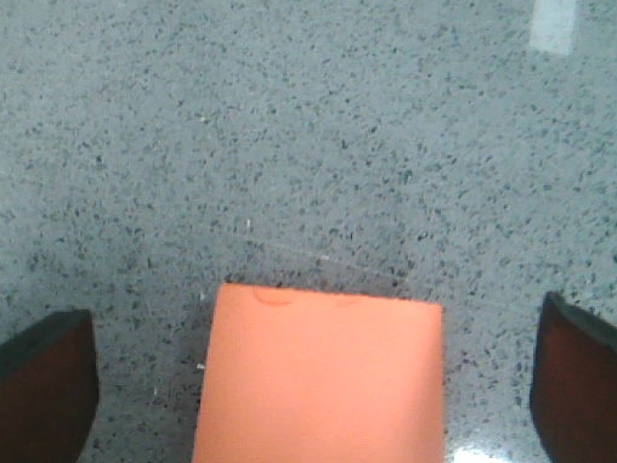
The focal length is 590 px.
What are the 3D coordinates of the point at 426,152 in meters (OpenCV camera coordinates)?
(0.048, -0.032, 0.239)

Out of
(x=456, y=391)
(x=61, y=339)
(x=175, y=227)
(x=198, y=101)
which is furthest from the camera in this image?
(x=198, y=101)

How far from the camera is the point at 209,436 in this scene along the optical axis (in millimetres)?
143

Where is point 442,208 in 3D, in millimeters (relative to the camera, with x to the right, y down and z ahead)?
(52, -9, 230)

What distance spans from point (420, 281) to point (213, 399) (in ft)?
0.330

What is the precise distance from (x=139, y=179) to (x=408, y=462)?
14.9 centimetres

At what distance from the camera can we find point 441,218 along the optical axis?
229mm

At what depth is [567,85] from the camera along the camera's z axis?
25.1 cm

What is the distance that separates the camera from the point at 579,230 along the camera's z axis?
0.746 ft

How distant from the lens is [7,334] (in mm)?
212

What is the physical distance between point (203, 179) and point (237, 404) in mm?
111

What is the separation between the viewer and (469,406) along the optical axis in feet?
0.671

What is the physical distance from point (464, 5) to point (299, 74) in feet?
0.273

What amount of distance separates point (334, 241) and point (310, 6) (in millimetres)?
113

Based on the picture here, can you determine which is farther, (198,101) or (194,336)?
(198,101)

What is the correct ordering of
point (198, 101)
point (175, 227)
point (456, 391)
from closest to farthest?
point (456, 391), point (175, 227), point (198, 101)

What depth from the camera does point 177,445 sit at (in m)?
0.200

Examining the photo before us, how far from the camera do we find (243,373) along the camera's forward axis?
14.8 cm

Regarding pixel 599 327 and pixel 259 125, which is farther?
pixel 259 125

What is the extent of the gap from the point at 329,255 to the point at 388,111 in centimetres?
6.8

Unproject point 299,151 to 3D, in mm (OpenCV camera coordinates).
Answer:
(-4, -32, 239)

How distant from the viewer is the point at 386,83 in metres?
0.251
